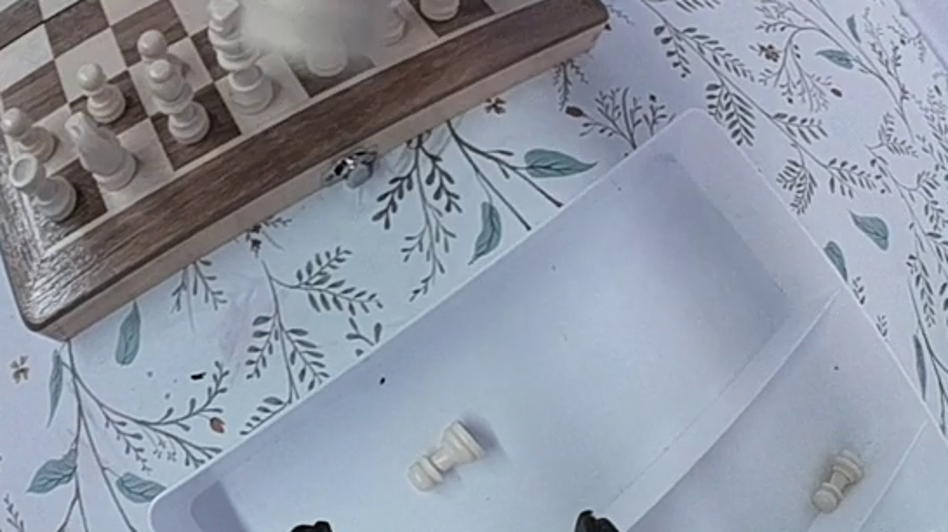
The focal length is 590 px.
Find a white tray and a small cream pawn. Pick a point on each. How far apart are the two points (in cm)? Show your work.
White tray: at (667, 364), depth: about 22.8 cm
Small cream pawn: at (458, 449), depth: about 20.8 cm
Offset across the image: about 9.0 cm
Depth offset = 22.8 - 20.8 = 2.0 cm
Distance = sqrt(offset across the image^2 + depth offset^2) = sqrt(9.0^2 + 2.0^2) = 9.2 cm
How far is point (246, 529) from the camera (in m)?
0.193
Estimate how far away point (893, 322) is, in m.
0.249
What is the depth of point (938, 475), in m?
0.204
